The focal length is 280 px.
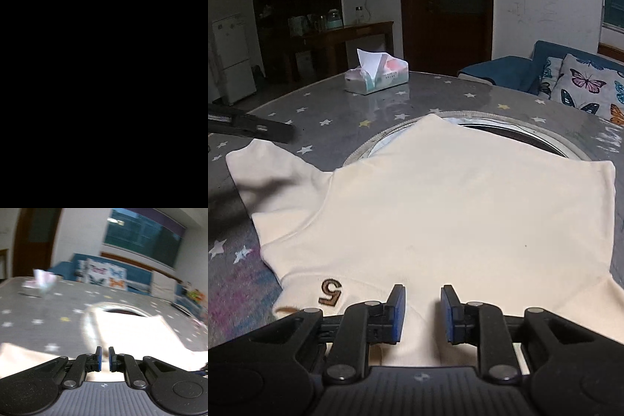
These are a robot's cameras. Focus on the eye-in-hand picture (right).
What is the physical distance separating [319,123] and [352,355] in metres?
0.447

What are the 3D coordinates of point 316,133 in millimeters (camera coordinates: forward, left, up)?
(408, 159, 119)

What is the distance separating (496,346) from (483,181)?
9.25 inches

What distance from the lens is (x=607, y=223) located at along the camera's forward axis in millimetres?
219

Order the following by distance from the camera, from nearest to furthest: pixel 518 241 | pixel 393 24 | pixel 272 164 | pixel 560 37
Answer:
pixel 518 241, pixel 272 164, pixel 560 37, pixel 393 24

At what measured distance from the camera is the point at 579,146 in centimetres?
35.4

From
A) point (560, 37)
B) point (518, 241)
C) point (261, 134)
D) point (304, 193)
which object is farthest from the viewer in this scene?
point (560, 37)

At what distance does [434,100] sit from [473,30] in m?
1.925

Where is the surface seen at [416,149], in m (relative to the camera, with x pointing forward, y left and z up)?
(0.338, -0.001, 0.072)

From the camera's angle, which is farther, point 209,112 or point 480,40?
point 480,40

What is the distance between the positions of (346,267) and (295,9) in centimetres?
389.7

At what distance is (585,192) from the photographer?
0.263 metres

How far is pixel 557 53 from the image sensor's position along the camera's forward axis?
1387mm

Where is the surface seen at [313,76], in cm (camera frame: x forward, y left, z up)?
(333.3, 141.3, 183.1)

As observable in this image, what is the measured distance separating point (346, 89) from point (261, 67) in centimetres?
421.3

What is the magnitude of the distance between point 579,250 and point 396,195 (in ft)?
0.585

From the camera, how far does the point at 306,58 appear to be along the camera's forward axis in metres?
3.400

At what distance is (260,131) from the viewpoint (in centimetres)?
17.9

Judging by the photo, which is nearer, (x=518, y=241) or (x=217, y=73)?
(x=518, y=241)

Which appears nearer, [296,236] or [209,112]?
[209,112]

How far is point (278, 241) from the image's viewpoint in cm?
22.5

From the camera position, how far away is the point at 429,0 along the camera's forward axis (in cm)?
198.5

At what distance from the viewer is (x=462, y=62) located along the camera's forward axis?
2112 mm
